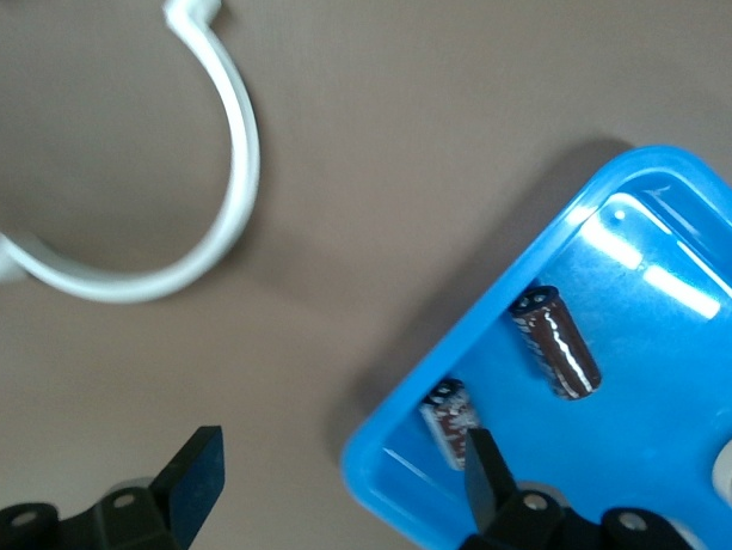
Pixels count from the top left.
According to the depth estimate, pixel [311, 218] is 10.5 inches from the camera.
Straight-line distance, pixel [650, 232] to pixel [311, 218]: 7.7 inches.
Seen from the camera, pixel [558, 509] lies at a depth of 4.1 inches.
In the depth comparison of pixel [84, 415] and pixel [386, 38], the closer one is pixel [386, 38].
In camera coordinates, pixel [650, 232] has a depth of 10.3 inches.
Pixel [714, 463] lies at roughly 11.6 inches from the camera.
